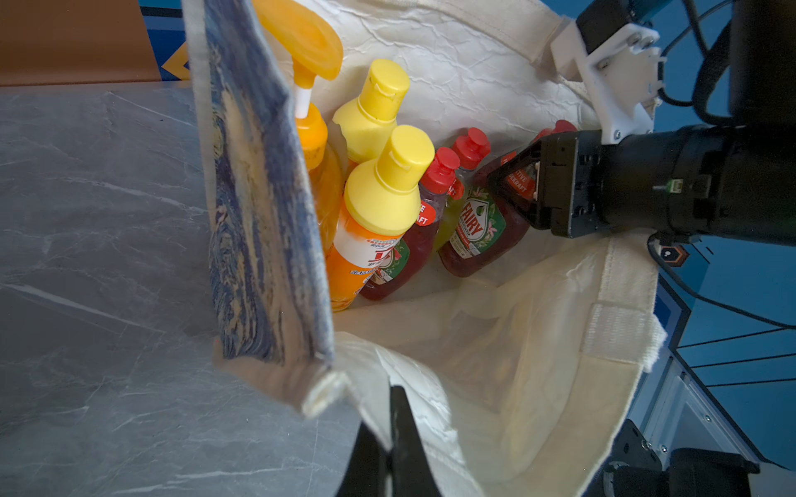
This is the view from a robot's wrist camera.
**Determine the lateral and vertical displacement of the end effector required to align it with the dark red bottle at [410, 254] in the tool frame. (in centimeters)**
It's 2.1 cm right and 4.6 cm down.

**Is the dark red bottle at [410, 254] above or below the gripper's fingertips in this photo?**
In the photo, the dark red bottle at [410, 254] is above the gripper's fingertips.

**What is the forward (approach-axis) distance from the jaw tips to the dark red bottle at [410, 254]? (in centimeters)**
18.2 cm ahead.

